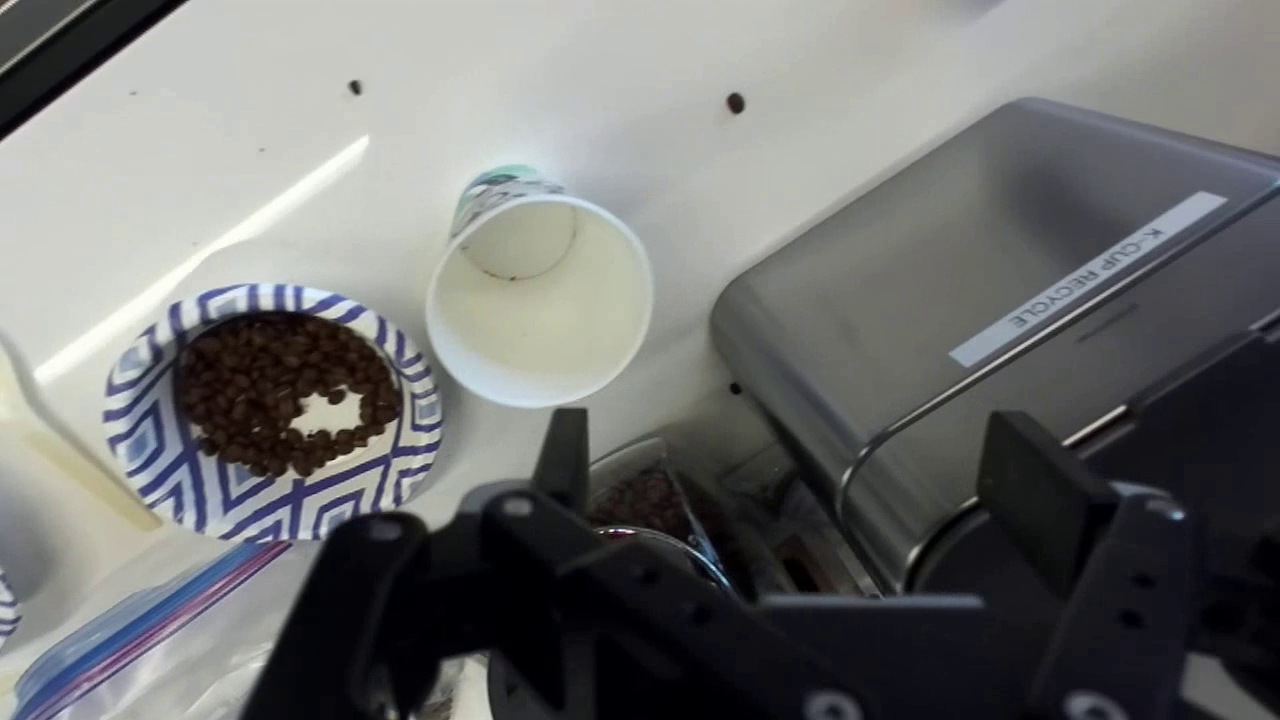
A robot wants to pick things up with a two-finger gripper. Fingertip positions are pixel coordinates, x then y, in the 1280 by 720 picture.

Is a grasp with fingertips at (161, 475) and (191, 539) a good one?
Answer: No

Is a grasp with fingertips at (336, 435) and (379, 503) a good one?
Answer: Yes

